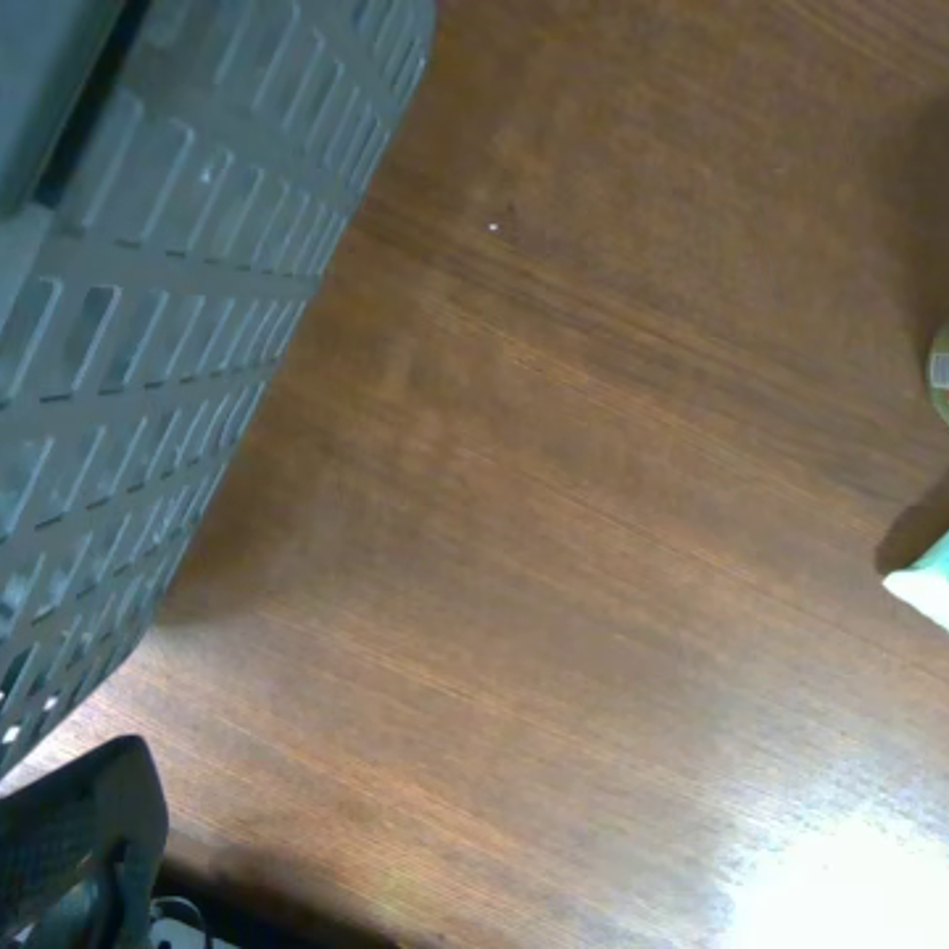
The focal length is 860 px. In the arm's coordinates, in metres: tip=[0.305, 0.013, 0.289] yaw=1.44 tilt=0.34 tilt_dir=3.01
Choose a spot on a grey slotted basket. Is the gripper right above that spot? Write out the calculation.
Grey slotted basket: pixel (35, 344)
Where the gripper would land: (588, 477)
Gap right in the picture ≈ -0.108 m
Gap up in the picture ≈ 0.049 m
Picture right, in the arm's axes = (cos(yaw), sin(yaw)) = (cos(1.44), sin(1.44)) = (0.130, 0.991)
Picture up, in the arm's axes = (-sin(yaw), cos(yaw)) = (-0.991, 0.130)
Move = gap right · picture right + gap up · picture up = -0.108 · (0.130, 0.991) + 0.049 · (-0.991, 0.130) = (-0.063, -0.101) m
New position = tip + move = (0.305, 0.013) + (-0.063, -0.101) = (0.242, -0.088) m
Distance to move = √((-0.063)² + (-0.101)²) = 0.119 m
Lined up (within 0.02 m)? 0.119 ≥ 0.02, so no
